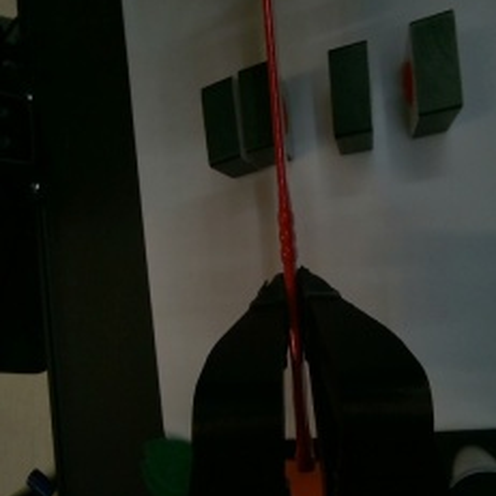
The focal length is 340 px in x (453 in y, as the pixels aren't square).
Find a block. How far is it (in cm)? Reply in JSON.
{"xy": [348, 65], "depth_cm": 18.2}
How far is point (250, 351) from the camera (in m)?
0.084
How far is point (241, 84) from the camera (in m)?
0.199
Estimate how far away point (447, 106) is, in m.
0.166
